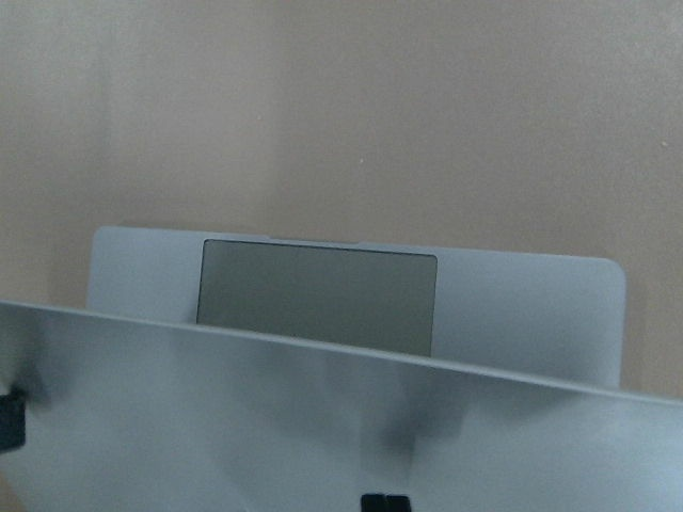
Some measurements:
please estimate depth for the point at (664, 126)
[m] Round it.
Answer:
0.23
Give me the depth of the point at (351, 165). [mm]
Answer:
272
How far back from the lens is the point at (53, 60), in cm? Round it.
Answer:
35
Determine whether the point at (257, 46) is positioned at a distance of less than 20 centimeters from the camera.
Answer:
no
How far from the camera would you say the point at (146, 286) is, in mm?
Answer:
301
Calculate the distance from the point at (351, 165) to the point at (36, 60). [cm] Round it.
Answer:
25
